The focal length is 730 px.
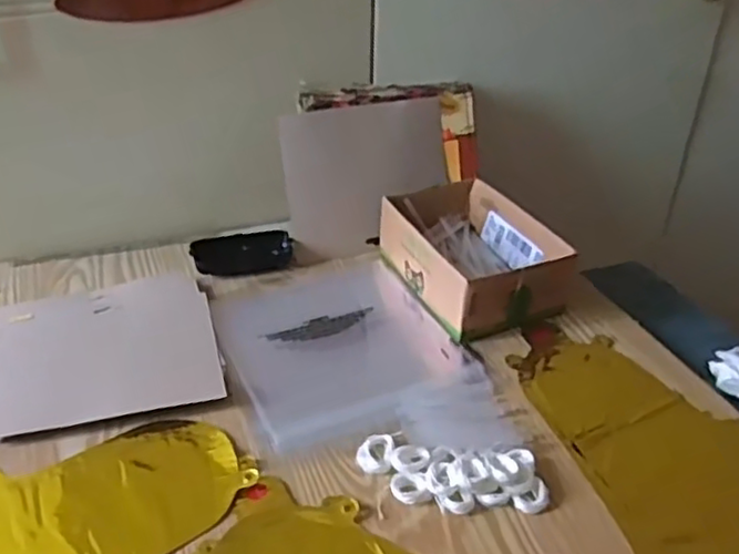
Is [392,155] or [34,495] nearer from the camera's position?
[34,495]

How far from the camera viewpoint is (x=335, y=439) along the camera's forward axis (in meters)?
0.603

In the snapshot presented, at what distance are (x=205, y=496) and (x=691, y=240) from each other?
3.978 feet

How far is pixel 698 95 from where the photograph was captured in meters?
1.039

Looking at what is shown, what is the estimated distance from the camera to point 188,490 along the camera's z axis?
54.5 centimetres

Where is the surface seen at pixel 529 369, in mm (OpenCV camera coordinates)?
(147, 85, 687)

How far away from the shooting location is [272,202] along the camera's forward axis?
0.873 metres

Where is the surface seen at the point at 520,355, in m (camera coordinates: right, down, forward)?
(0.140, 0.073, 0.693)

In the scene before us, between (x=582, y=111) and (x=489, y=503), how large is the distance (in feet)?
2.049

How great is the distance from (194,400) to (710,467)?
0.423 m

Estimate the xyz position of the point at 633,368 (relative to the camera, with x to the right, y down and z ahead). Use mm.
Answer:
(241, 84, 688)

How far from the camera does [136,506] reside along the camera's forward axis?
53.3 cm

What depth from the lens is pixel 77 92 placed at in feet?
2.443

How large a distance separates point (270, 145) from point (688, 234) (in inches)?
37.81

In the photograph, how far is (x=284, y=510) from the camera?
530mm

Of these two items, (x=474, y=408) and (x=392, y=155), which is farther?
(x=392, y=155)

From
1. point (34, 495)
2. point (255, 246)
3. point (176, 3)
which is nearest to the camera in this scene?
point (34, 495)

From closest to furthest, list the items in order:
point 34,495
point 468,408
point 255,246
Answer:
point 34,495 → point 468,408 → point 255,246

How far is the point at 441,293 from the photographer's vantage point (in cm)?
71.4

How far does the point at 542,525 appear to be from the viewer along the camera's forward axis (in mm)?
534

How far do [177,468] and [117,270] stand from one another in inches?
12.24

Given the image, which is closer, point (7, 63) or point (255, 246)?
point (7, 63)

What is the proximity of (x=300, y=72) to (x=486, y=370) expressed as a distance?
0.395 m
